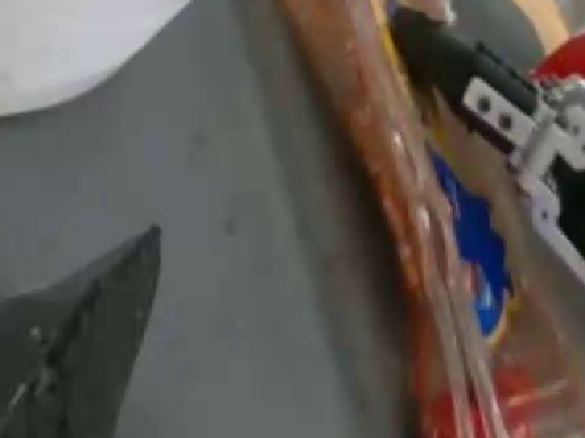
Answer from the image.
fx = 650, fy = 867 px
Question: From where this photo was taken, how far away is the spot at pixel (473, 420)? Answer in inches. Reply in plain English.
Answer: The spot at pixel (473, 420) has a depth from the camera of 7.5 in.

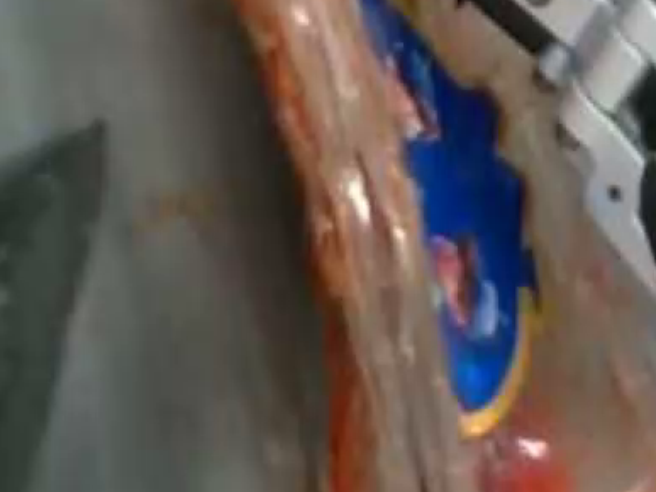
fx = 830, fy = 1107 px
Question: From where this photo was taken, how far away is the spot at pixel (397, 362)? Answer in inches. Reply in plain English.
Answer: The spot at pixel (397, 362) has a depth from the camera of 4.9 in.

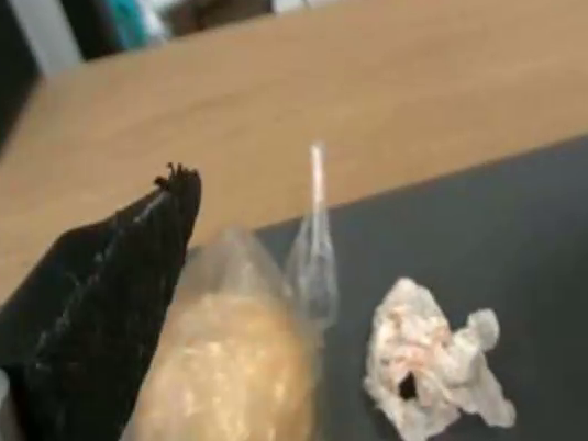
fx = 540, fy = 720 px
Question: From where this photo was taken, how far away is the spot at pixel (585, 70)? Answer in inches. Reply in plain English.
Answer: The spot at pixel (585, 70) has a depth from the camera of 14.4 in.

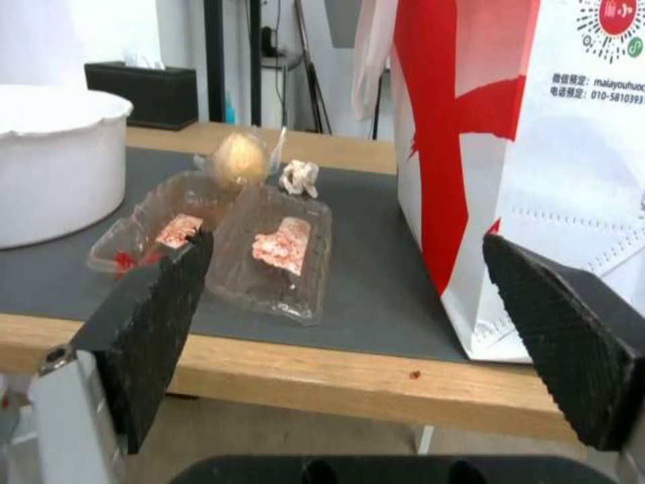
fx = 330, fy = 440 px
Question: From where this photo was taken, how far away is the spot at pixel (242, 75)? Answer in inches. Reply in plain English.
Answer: The spot at pixel (242, 75) has a depth from the camera of 58.0 in.

